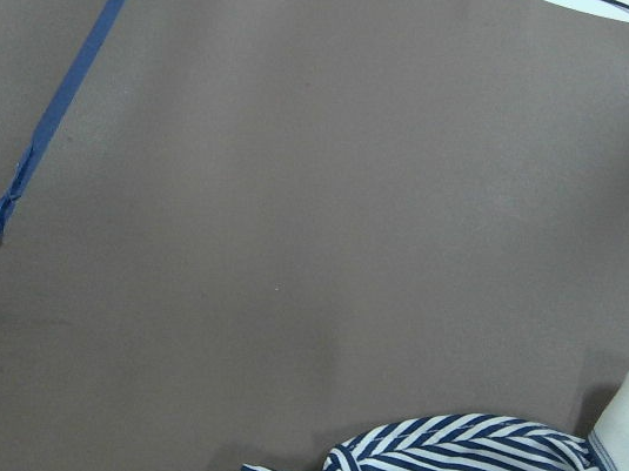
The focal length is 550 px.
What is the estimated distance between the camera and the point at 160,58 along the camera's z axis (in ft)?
1.006

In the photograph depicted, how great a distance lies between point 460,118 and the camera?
0.316 meters

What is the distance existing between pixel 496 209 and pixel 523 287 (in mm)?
44

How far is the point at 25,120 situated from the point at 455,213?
0.752 ft

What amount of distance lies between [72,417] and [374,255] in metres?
0.157

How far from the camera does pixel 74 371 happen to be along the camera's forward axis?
235 millimetres

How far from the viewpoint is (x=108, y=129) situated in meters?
0.285

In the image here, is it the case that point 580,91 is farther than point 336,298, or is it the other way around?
point 580,91

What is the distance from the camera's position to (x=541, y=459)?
0.784 feet

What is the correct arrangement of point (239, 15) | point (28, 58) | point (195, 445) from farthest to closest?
point (239, 15), point (28, 58), point (195, 445)

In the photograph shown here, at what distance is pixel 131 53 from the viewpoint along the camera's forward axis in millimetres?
306

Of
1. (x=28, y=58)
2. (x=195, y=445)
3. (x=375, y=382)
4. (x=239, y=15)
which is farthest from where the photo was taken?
(x=239, y=15)

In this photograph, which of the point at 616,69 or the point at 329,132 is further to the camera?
the point at 616,69

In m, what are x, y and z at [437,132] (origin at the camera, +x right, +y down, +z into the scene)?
(0.069, -0.057, 0.310)

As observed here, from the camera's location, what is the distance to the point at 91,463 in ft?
0.726

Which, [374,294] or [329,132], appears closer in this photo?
[374,294]

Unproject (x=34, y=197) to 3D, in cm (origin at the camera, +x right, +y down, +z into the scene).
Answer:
(-13.7, -1.9, 26.4)

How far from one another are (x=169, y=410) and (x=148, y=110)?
157mm

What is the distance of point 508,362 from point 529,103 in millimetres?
155

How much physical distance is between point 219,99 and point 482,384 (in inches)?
7.87

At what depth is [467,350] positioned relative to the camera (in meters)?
0.262

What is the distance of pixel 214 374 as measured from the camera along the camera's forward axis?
0.242 m

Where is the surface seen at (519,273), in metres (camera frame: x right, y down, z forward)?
(0.104, 0.019, 0.281)
